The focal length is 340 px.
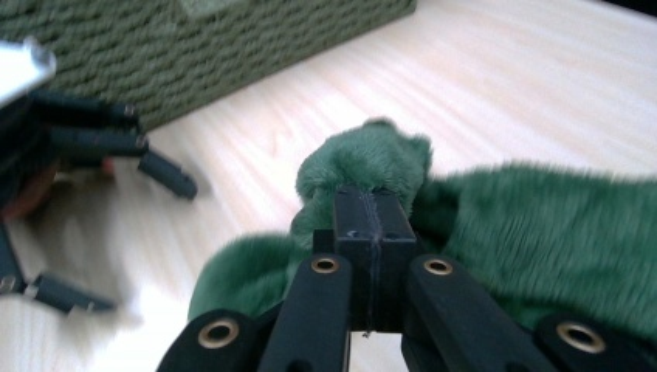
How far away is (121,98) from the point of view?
0.260m

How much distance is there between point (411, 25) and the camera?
0.351 m

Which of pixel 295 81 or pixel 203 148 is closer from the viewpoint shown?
pixel 203 148

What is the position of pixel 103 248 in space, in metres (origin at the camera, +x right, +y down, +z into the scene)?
(-0.151, 0.042, 0.225)

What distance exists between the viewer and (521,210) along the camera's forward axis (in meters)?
0.151

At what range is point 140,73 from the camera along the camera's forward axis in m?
0.256

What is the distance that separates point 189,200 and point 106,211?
63 millimetres

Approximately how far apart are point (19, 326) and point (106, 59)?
179mm

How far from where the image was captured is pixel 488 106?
0.266 meters

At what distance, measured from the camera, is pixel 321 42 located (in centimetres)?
32.7

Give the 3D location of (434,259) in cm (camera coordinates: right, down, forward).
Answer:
(2.3, 1.6, 7.2)

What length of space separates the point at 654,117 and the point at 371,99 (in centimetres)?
20.5

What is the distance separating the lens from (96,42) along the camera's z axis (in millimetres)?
228

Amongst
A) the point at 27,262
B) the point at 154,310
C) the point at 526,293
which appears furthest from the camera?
the point at 27,262

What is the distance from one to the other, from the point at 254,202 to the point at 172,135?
11.1 cm

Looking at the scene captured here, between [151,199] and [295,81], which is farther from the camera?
[295,81]

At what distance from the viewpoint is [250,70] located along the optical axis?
11.99 inches

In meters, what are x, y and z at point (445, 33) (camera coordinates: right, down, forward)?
(0.117, -0.152, 0.335)

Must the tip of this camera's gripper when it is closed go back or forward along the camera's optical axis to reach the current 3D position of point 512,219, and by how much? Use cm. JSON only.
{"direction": "forward", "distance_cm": 3.8}

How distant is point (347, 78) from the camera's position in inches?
12.10

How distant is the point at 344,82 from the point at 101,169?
216 mm

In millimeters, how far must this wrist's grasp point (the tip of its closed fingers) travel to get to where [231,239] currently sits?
130

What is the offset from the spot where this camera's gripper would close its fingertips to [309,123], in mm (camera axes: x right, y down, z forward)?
(-24, -58, 163)

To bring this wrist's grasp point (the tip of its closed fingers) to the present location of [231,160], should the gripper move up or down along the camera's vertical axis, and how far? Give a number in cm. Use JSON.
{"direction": "up", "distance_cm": 2.6}

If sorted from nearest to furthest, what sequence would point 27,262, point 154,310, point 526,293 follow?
point 526,293 < point 154,310 < point 27,262

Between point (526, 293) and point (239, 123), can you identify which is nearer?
point (526, 293)

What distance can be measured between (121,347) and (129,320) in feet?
0.049
